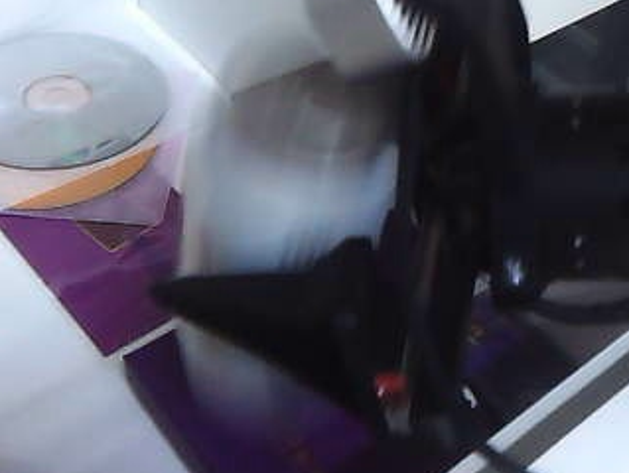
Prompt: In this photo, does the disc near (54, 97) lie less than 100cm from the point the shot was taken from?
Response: Yes

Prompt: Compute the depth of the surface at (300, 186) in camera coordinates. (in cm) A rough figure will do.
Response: 23cm

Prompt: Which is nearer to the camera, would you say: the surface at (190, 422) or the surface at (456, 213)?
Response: The surface at (456, 213)

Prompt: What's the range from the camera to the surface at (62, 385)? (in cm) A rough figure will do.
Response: 40cm

